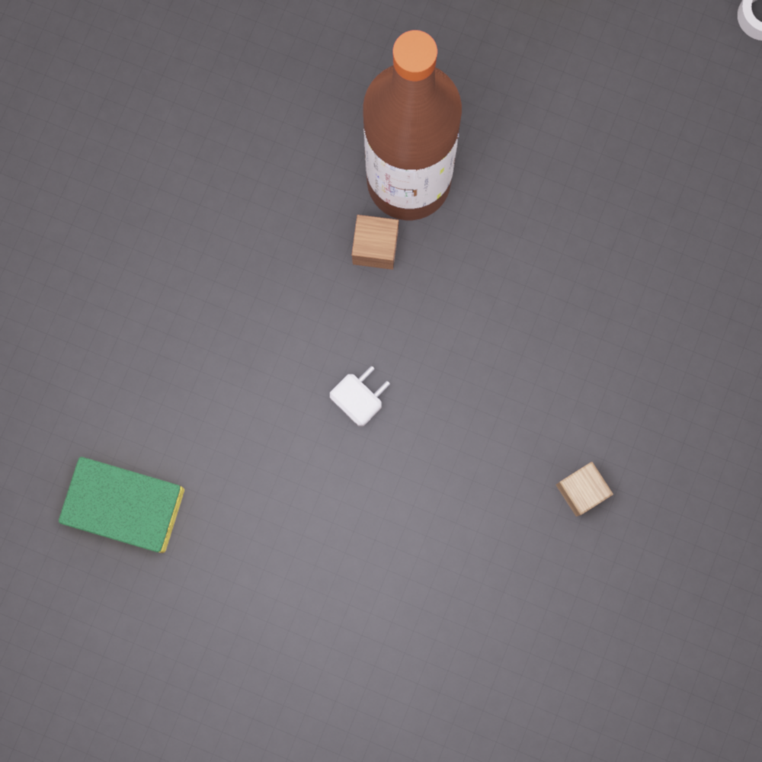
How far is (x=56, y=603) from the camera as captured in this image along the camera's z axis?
1.196m

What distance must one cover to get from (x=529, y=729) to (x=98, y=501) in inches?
16.31

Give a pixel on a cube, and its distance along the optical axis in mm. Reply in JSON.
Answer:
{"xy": [584, 489], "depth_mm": 1175}

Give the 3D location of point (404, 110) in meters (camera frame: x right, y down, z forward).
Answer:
(0.017, -0.198, 1.020)

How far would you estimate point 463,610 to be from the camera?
1.193 m

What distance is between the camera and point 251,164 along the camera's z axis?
1.253 meters

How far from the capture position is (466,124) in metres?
1.257

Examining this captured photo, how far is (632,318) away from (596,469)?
0.146m

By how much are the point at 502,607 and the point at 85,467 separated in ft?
1.235

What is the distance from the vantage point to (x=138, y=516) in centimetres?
117.8

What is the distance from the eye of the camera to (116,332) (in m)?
1.231

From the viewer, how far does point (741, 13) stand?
1.257 m

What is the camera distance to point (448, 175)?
3.835ft

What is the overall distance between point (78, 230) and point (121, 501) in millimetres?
251

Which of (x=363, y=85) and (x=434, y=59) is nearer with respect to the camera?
(x=434, y=59)

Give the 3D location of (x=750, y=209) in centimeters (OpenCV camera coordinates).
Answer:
(33.1, -15.4, 124.4)

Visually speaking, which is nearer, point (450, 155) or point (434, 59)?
point (434, 59)

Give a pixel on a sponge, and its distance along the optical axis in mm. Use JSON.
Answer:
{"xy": [121, 504], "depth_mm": 1180}

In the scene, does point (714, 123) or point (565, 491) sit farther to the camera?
point (714, 123)
